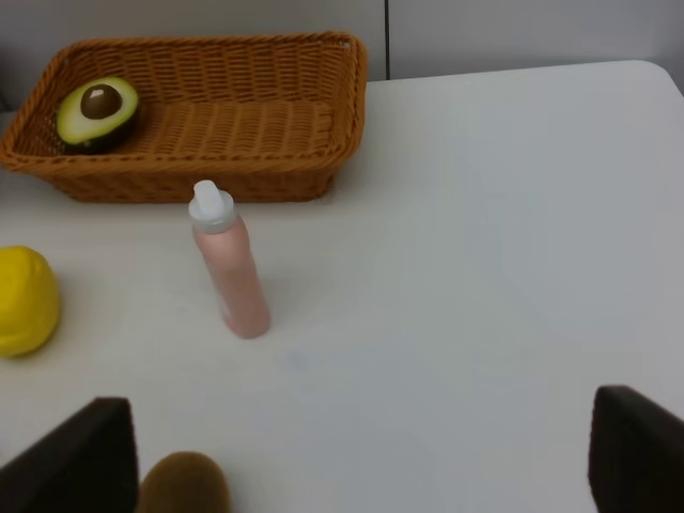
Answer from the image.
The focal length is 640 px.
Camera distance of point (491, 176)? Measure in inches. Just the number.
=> 21.9
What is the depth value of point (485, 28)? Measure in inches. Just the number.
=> 26.3
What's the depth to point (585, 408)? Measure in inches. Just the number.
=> 15.8
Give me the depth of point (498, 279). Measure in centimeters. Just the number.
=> 47.7
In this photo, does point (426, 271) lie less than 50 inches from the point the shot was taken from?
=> Yep.
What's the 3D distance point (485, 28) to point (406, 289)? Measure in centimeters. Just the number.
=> 33.6
